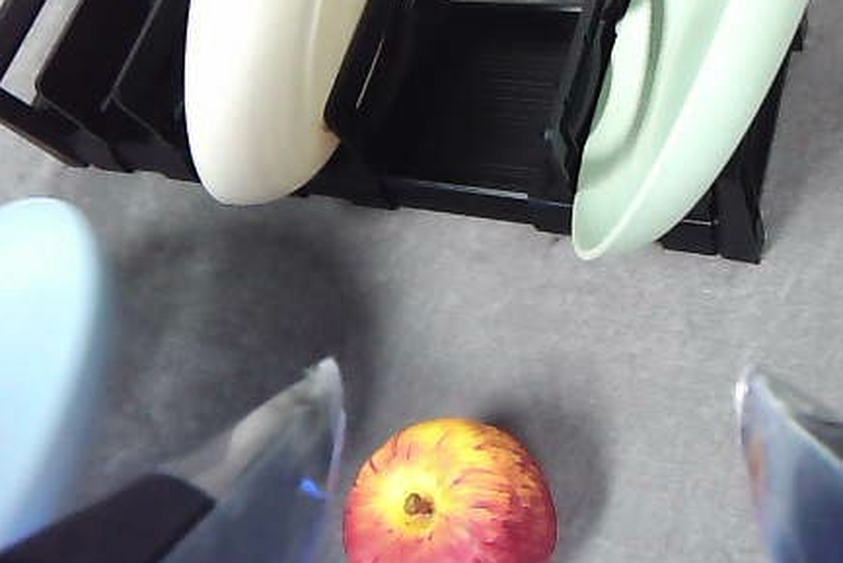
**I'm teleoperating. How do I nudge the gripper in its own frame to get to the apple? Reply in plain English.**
I can touch the apple with my fingertips by moving 31 mm to the left, 127 mm down and 123 mm forward.

